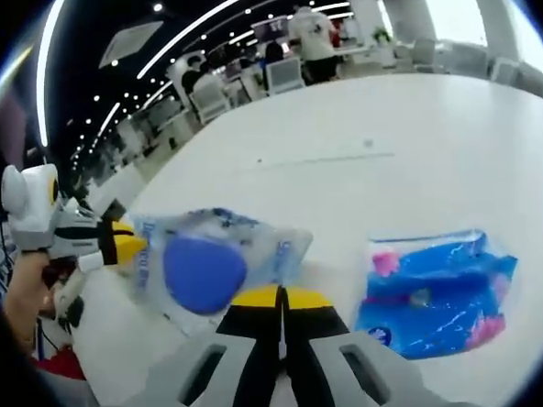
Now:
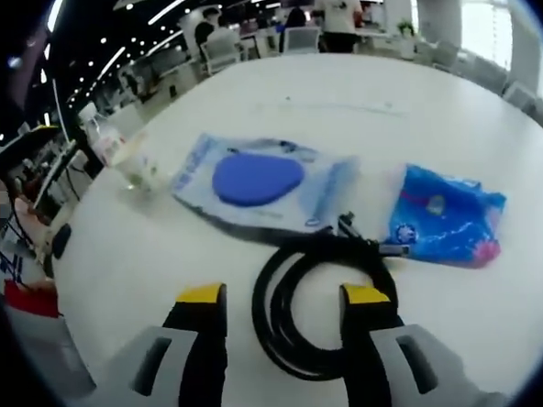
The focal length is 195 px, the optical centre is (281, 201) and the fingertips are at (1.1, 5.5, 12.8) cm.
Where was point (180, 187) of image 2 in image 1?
[143, 283]
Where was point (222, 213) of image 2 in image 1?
[185, 321]
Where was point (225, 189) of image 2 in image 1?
[178, 289]
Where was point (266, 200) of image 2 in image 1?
[217, 306]
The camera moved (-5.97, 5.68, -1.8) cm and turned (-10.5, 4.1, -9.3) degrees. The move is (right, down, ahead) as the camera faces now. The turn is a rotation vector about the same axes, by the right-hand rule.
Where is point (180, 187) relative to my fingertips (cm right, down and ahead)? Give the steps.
Match in image 1: (143, 283)
Lens distortion: too large to triangulate
Depth by eye: about 22.5 cm
Right of the camera: about -13.0 cm
Down from the camera: about -1.8 cm
From the fingertips = (right, down, depth) - fingertips = (-13.0, -1.8, 22.5) - (1.1, 5.5, 12.8) = (-14.1, -7.3, 9.7) cm
If I closed now, would that point be between the fingertips? no
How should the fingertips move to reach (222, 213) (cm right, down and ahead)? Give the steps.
Match in image 1: (185, 321)
Lens distortion: too large to triangulate
Depth by eye: about 17.7 cm
Right of the camera: about -5.6 cm
Down from the camera: about 1.1 cm
From the fingertips = (right, down, depth) - fingertips = (-5.6, 1.1, 17.7) - (1.1, 5.5, 12.8) = (-6.7, -4.4, 4.9) cm
If I closed now, would that point be between the fingertips? no
